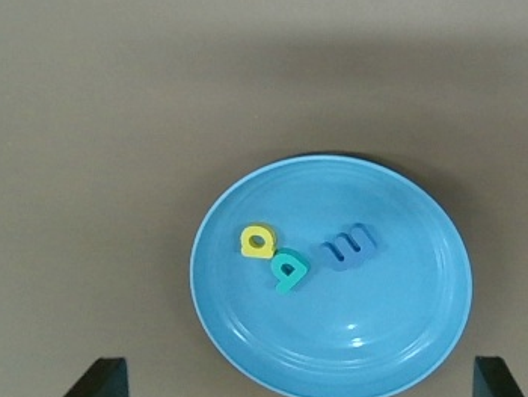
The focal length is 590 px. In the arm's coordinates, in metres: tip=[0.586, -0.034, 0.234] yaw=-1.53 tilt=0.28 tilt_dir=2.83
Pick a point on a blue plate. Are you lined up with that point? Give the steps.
Blue plate: at (353, 329)
Going straight down, the gripper lands at: (358, 117)
Gap right in the image ~ -0.004 m
Gap up in the image ~ -0.161 m
Image right, in the arm's axes = (cos(yaw), sin(yaw)) = (cos(-1.53), sin(-1.53)) = (0.041, -0.999)
Image up, in the arm's axes = (-sin(yaw), cos(yaw)) = (0.999, 0.041)
Move = gap right * image right + gap up * image up = -0.004 * (0.041, -0.999) + (-0.161) * (0.999, 0.041) = (-0.161, -0.003) m
Goal = tip + move = (0.586, -0.034) + (-0.161, -0.003) = (0.425, -0.037) m
Length of the move = sqrt((-0.161)**2 + (-0.003)**2) = 0.161 m
Lined up (within 0.02 m)? 0.161 >= 0.02, so no
